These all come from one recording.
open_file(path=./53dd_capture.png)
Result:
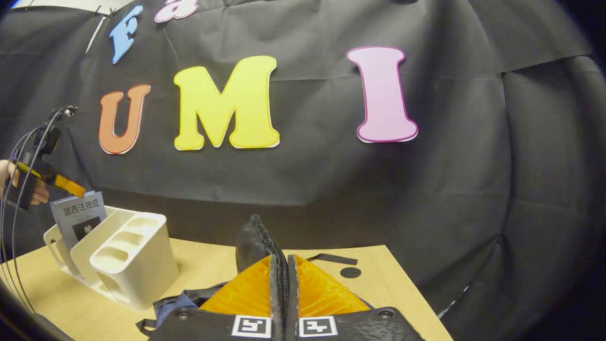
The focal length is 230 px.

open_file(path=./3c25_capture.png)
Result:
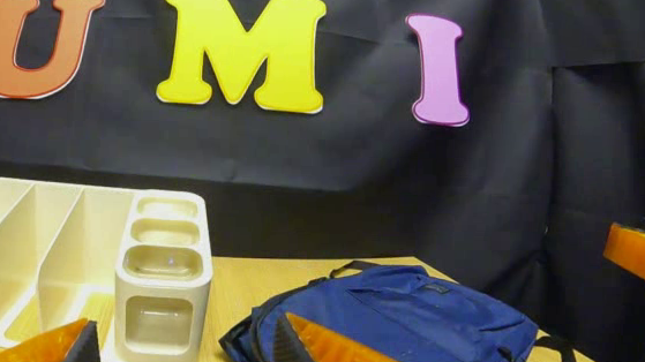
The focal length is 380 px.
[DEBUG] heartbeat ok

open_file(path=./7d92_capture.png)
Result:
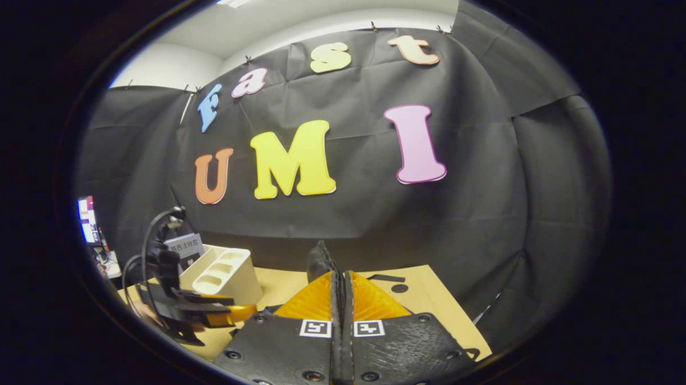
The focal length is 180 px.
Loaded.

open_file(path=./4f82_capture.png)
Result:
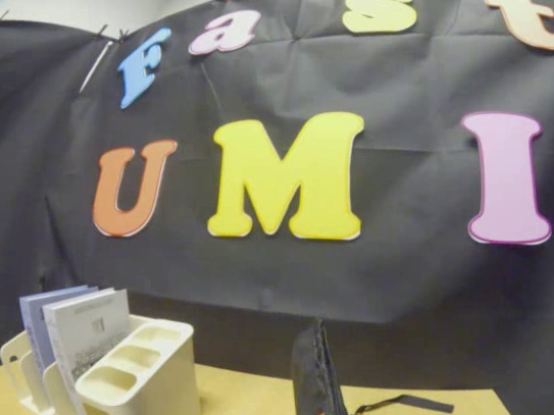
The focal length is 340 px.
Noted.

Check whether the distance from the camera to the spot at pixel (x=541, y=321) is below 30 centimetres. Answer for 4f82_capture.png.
no
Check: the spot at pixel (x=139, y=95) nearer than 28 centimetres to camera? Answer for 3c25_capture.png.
no
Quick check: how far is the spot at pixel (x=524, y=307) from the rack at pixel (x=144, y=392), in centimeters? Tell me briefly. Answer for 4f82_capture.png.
approx 66 centimetres
